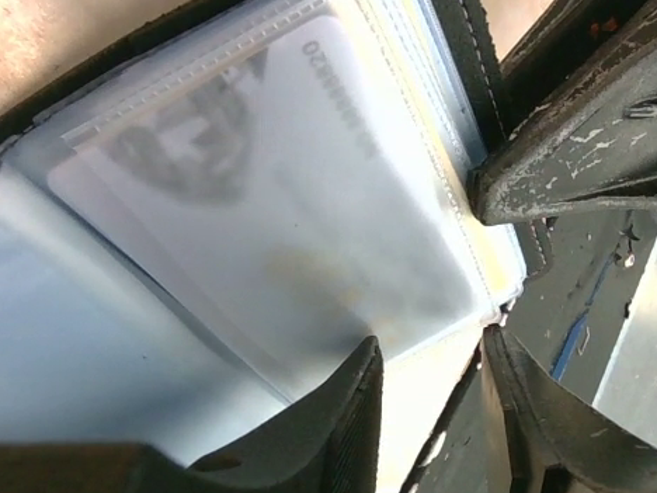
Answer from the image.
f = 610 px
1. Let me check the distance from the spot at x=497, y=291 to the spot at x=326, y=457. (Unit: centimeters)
7.3 cm
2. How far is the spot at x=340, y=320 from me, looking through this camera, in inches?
5.3 in
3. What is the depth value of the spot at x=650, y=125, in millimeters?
117 mm
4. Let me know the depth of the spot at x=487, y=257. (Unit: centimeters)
13.4 cm
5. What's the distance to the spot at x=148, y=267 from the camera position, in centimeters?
11.8 cm
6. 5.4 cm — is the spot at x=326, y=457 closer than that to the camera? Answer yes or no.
no
